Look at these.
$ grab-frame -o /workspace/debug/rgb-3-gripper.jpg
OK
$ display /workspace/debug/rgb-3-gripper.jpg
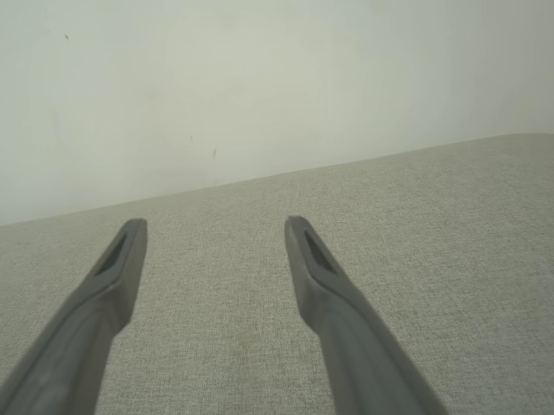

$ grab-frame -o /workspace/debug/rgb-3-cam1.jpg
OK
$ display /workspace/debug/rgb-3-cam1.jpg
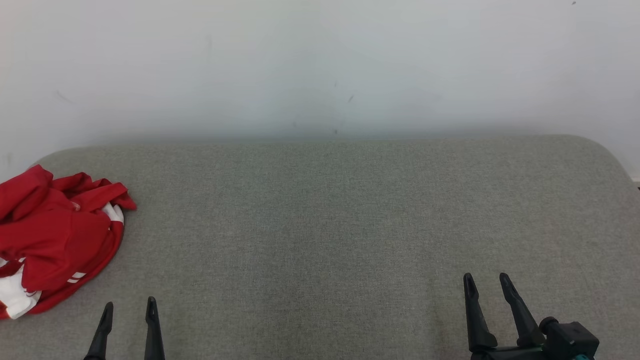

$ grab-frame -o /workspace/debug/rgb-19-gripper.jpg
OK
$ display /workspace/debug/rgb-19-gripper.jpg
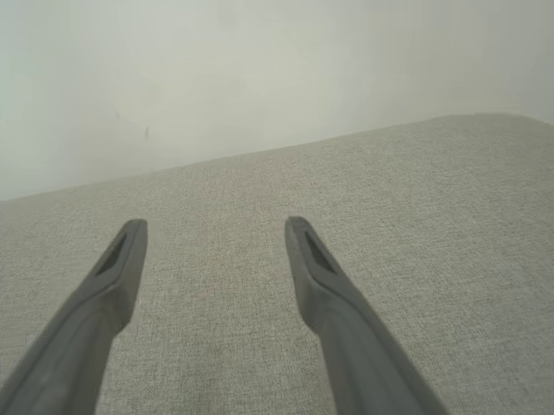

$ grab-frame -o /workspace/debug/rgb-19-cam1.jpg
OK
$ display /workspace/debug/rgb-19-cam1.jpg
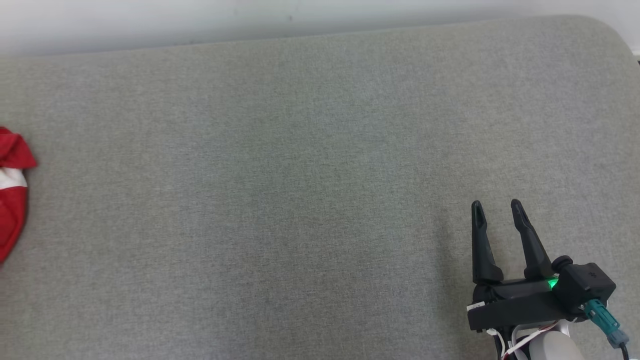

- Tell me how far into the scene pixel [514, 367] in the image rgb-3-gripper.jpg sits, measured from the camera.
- About 19.3 cm from the camera.
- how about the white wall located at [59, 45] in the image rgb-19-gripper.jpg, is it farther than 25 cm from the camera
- yep
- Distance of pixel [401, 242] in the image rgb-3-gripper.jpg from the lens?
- Around 29.1 cm.
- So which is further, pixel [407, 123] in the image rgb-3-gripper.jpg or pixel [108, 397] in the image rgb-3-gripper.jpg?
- Pixel [407, 123] in the image rgb-3-gripper.jpg.
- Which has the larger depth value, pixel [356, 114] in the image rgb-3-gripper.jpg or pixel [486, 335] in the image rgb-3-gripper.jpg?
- Pixel [356, 114] in the image rgb-3-gripper.jpg is further away.
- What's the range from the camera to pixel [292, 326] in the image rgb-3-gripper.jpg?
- The depth is 23.3 cm.
